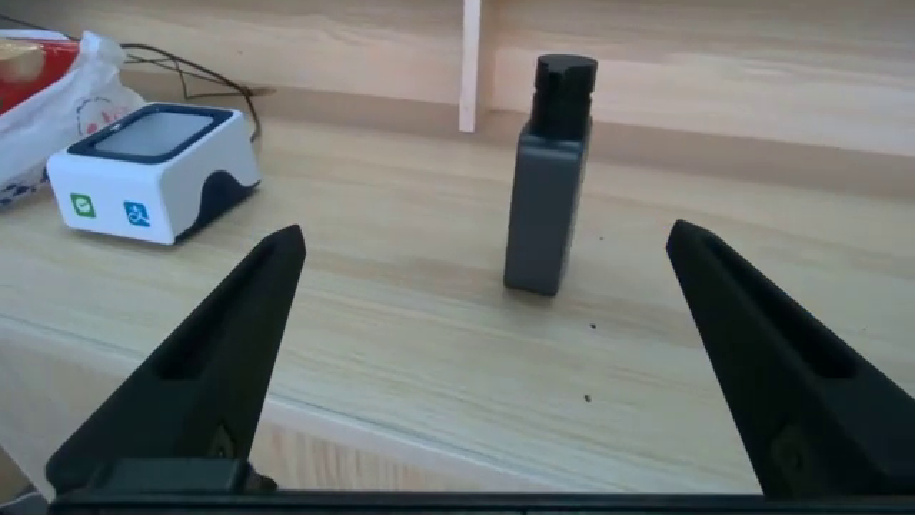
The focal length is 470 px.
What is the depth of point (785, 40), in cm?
44.3
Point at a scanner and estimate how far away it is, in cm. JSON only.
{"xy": [150, 192], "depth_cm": 29.8}
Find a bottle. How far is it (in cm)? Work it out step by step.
Location: (551, 180)
Edges: (514, 166), (582, 179)
Size in pixels = √((582 − 514)² + (179 − 166)²) = 69 px
Real size ≈ 3.5 cm
Distance = focal length × real size ÷ size in pixels = 470 × 3.5 ÷ 69 = 23.8 cm
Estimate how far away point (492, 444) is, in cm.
20.2
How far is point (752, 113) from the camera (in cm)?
48.7
